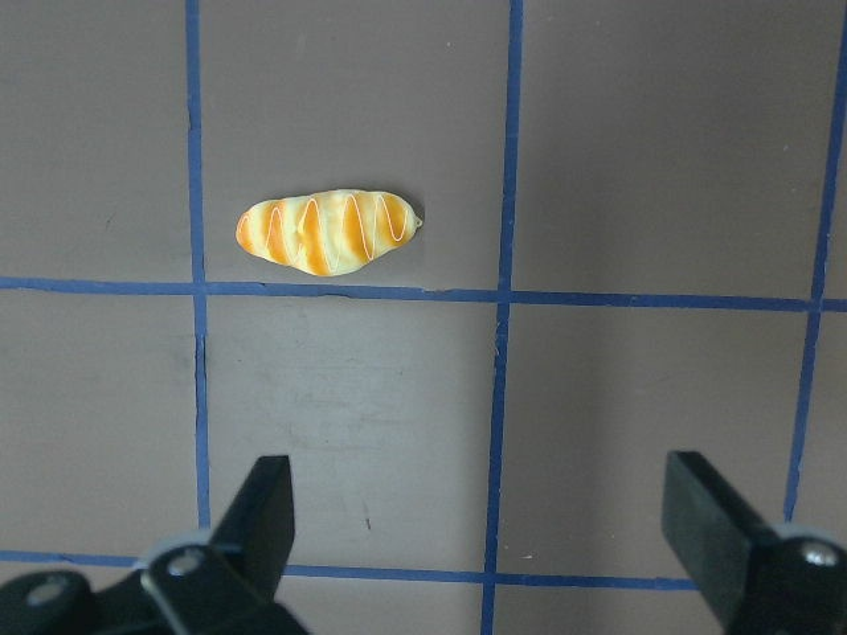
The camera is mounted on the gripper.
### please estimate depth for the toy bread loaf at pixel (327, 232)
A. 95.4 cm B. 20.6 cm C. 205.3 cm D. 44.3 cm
D

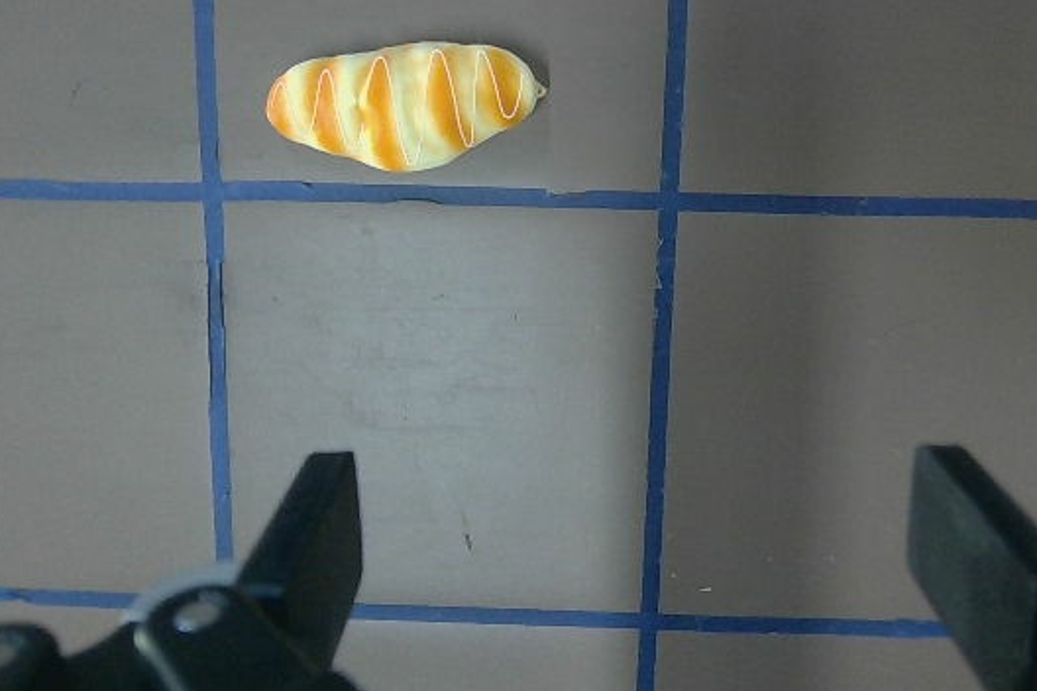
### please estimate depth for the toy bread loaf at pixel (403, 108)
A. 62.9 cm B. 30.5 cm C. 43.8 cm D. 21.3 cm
C

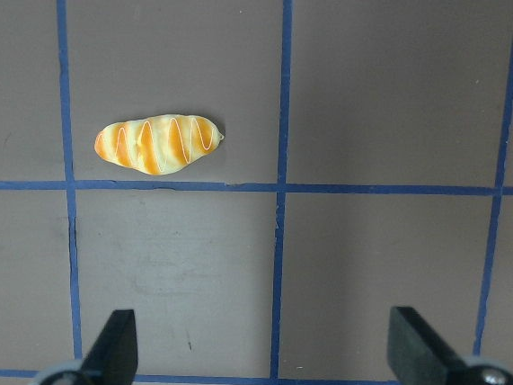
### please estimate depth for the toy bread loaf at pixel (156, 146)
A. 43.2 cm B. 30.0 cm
A

